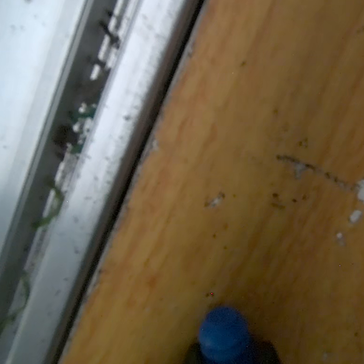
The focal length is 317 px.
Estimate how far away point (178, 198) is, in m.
0.085
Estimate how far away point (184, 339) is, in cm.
9.5
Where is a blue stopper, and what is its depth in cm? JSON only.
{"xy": [223, 330], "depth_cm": 8.7}
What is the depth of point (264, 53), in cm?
7.9
